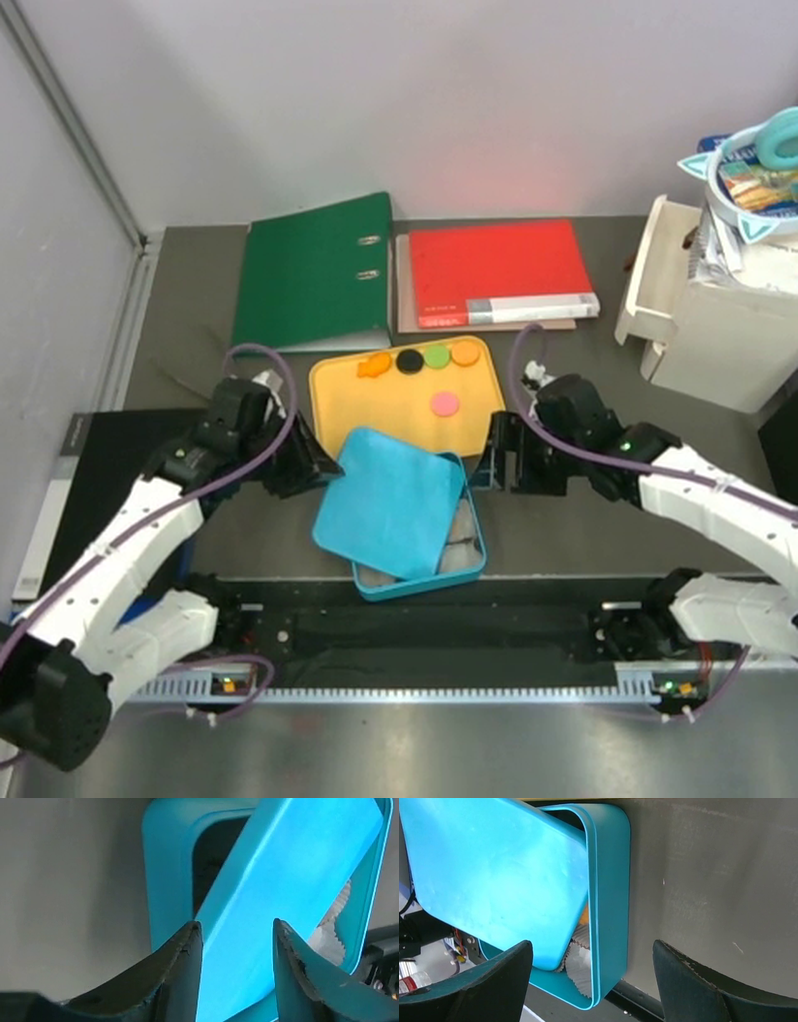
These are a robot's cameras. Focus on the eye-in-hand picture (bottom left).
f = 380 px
**distance gripper fingertips→the lid near (x=295, y=862)?**
about 7 cm

